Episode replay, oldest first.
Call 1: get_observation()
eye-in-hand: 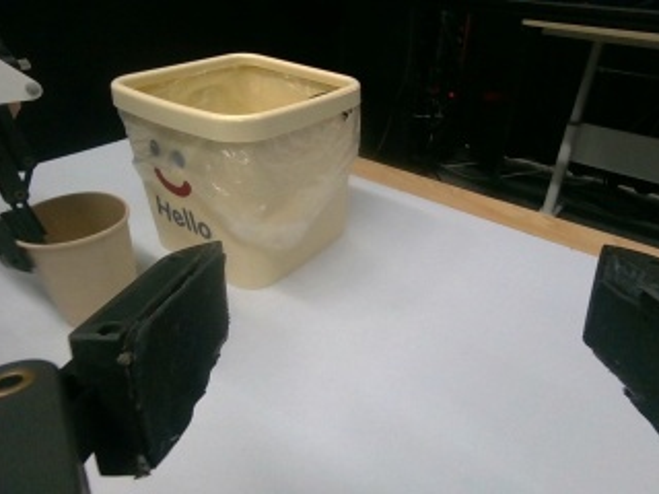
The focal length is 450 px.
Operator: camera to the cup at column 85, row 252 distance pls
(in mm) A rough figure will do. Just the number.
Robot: 298
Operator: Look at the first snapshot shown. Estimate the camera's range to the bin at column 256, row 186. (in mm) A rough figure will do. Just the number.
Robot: 326
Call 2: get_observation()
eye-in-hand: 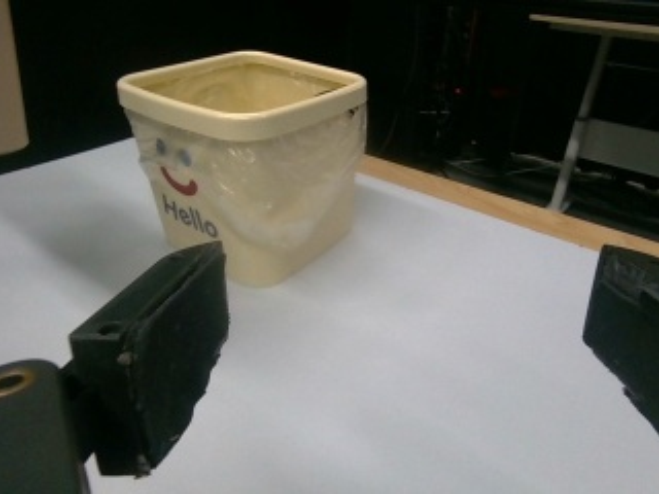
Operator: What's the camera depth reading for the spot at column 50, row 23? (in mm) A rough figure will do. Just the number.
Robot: 744
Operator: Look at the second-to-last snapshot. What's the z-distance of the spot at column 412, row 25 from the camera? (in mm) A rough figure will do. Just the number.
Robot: 1586
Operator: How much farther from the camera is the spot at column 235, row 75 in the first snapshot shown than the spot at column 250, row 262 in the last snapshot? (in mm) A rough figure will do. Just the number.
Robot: 88
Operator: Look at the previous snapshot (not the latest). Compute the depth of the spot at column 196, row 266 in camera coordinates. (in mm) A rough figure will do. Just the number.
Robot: 83
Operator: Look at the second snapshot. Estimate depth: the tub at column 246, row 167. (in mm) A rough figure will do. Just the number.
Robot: 314
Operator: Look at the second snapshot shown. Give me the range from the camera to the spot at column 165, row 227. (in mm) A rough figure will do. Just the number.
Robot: 421
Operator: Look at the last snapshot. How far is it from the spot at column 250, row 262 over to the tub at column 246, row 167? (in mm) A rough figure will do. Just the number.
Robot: 85
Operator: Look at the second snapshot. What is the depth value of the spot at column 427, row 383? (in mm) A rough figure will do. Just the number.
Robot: 295
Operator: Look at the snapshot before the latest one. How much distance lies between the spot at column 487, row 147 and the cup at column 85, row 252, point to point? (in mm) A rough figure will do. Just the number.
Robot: 2057
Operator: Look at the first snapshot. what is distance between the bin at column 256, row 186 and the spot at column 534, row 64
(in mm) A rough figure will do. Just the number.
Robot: 1861
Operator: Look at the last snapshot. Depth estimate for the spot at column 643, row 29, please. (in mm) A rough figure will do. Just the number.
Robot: 1014
